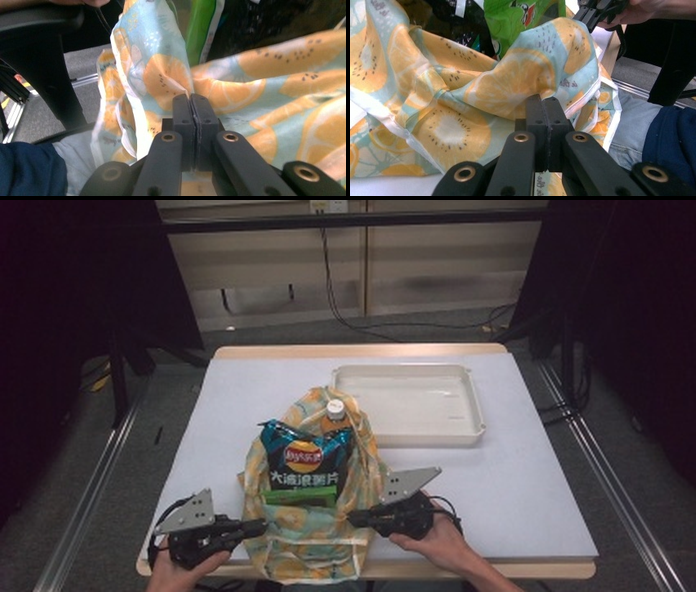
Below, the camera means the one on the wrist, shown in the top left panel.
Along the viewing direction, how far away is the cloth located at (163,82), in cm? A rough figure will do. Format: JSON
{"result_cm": 12}
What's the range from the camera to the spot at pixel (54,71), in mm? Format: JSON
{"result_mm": 338}
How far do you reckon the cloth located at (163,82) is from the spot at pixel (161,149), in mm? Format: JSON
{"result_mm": 60}
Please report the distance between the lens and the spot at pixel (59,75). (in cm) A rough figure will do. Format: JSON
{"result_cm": 35}
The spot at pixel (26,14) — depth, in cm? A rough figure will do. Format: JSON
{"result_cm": 27}
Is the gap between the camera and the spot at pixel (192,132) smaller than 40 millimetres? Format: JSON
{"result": false}
